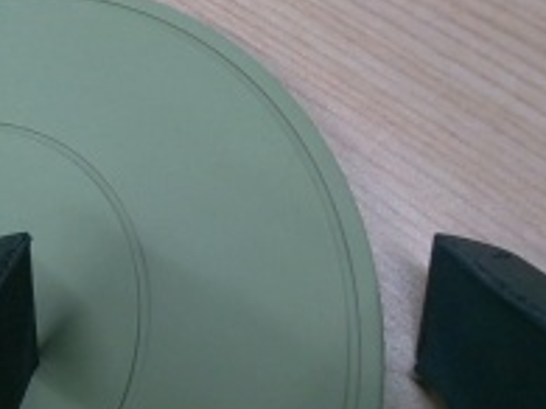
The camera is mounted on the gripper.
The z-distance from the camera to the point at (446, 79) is 129 millimetres.
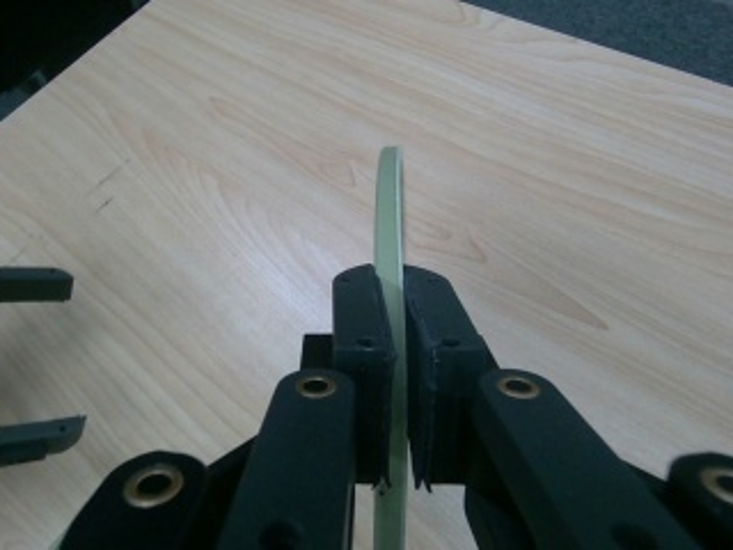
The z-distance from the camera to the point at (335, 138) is 350 millimetres.
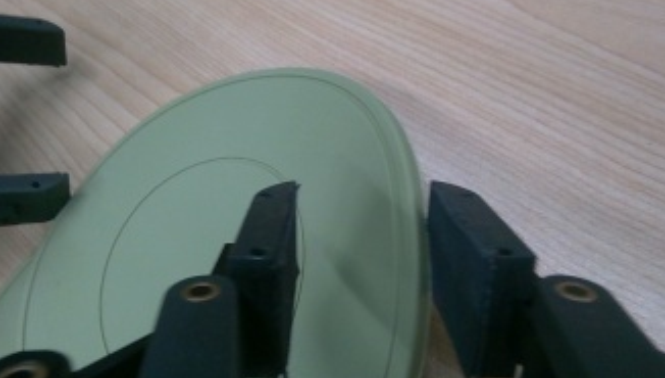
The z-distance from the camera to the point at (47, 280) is 167 millimetres.
